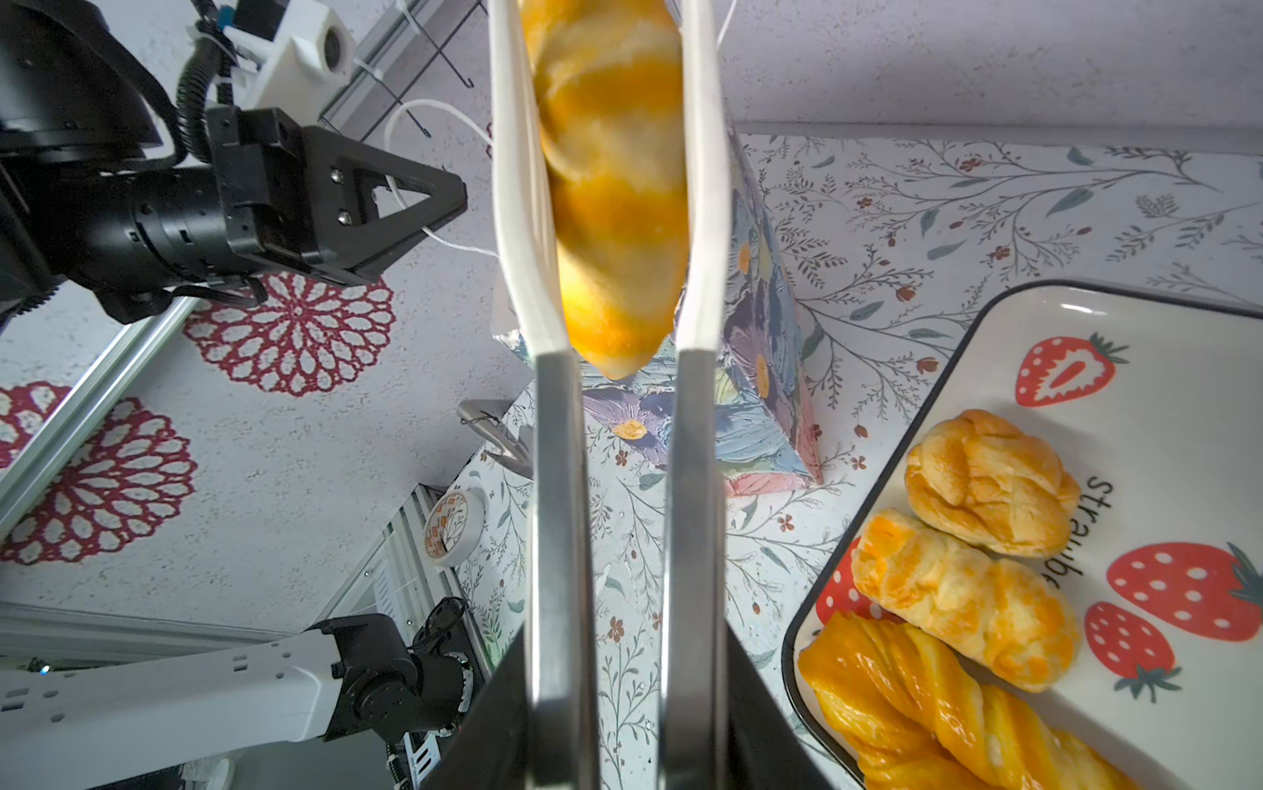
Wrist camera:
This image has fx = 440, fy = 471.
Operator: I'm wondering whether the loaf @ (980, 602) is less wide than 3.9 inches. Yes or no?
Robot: yes
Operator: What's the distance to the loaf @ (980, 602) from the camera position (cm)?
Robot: 24.9 centimeters, roughly.
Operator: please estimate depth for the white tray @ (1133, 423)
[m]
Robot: 0.282 meters or so.
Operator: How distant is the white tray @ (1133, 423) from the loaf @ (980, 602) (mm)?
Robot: Best guess: 158 millimeters.
